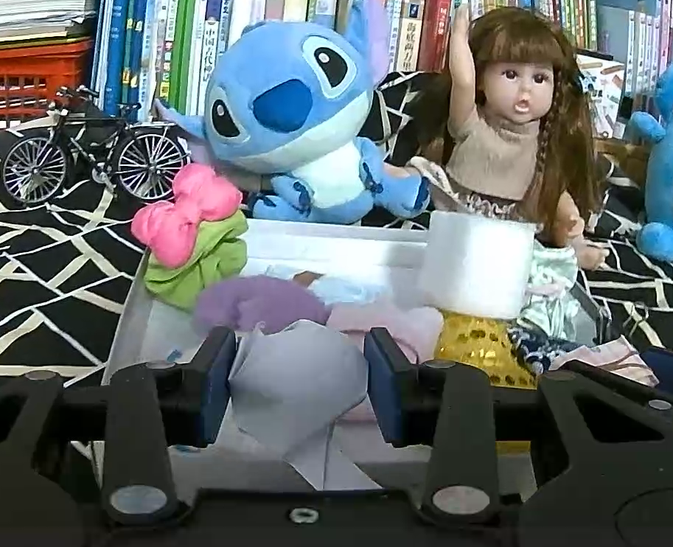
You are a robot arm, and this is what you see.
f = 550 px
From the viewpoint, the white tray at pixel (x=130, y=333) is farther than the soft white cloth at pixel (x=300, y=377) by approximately 15.5 centimetres.
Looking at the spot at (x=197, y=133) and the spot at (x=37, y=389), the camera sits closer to the spot at (x=37, y=389).
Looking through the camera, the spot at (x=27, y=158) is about 42.9 centimetres away.
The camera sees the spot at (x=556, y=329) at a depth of 33.2 centimetres.
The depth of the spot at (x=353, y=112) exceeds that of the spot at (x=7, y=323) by 14.9 centimetres.
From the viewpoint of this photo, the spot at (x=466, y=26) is 46.3 centimetres away.
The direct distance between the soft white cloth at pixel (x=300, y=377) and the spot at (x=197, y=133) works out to 40.4 centimetres.
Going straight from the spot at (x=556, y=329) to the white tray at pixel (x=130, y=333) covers 25.6 centimetres.
